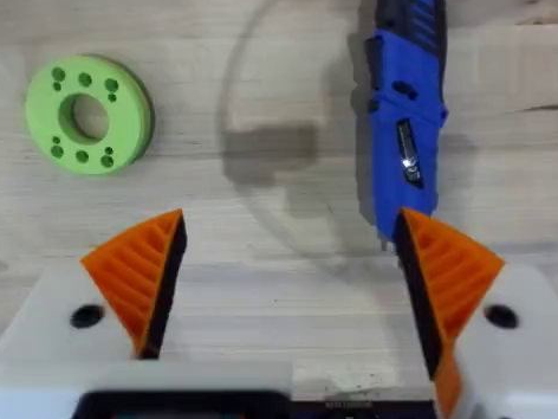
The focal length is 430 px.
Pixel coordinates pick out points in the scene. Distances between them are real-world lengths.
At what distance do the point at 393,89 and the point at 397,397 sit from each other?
11.70 inches

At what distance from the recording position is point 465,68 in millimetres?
316

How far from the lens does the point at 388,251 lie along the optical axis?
369 mm

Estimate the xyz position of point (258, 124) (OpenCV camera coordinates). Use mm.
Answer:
(-16, -66, 337)

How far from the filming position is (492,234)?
0.361 m

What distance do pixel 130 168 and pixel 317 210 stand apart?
0.157 meters

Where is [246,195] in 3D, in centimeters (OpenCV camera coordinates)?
(-2.7, -1.1, 35.7)

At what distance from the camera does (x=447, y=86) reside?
1.055ft

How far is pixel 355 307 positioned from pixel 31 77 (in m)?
0.325

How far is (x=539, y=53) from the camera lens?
311 mm

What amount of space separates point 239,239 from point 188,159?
0.263ft

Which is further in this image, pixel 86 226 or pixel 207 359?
pixel 207 359

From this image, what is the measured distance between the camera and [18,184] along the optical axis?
362 mm

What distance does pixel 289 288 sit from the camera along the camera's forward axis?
386mm

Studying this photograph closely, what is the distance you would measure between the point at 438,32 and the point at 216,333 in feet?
1.012

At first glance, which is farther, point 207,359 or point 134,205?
point 207,359

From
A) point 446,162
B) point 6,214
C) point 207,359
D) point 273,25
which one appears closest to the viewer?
point 273,25

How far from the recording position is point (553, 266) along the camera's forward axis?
36.8cm

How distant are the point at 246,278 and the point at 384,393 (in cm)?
18.0

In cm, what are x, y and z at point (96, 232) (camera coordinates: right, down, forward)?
(-15.7, 2.0, 37.4)

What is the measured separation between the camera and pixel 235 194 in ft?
1.173

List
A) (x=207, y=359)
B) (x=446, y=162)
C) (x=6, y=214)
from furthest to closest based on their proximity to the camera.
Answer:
(x=207, y=359) > (x=6, y=214) > (x=446, y=162)
